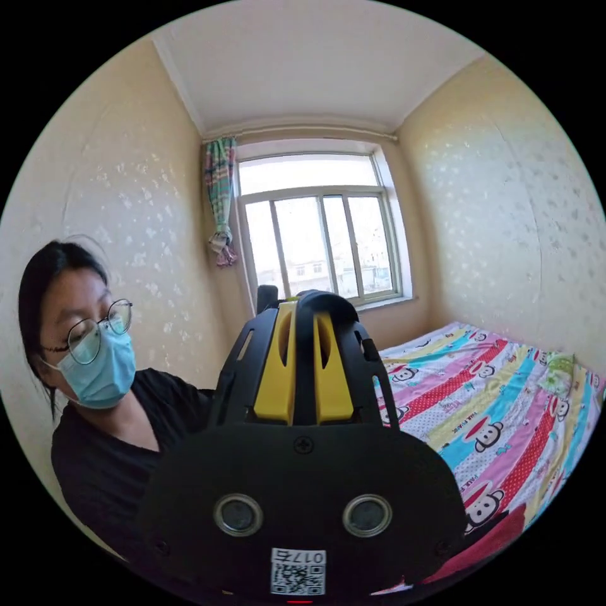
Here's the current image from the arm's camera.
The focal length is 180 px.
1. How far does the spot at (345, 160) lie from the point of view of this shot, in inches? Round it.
69
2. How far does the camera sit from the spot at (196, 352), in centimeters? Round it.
110
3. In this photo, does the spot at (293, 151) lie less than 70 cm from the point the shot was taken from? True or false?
False.
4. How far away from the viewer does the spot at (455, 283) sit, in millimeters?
1445
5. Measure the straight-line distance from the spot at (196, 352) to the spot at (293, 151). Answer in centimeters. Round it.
231
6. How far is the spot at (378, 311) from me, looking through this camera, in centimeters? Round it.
182
